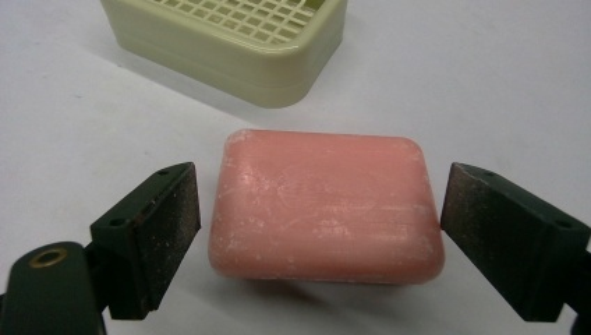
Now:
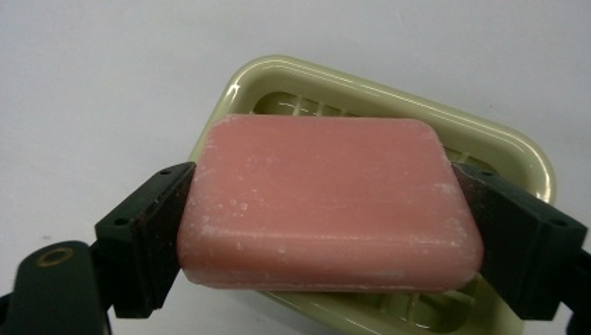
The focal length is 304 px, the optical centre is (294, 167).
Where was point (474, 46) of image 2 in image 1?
out of view
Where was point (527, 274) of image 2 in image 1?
on the gripper
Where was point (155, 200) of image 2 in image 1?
on the gripper
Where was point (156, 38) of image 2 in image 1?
out of view
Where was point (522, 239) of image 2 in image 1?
on the gripper
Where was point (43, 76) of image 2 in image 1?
out of view
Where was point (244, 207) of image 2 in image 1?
moved
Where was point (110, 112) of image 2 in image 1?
out of view
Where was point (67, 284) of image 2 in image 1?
on the gripper
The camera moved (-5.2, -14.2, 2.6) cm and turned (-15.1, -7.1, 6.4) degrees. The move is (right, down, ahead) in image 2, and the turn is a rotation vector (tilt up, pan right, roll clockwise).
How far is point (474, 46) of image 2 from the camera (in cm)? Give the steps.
In image 1: out of view, so can't triangulate
Estimated depth ≈ 14.8 cm
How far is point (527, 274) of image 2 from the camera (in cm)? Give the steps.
In image 1: it moves with the camera, so can't triangulate
Estimated depth ≈ 6.6 cm
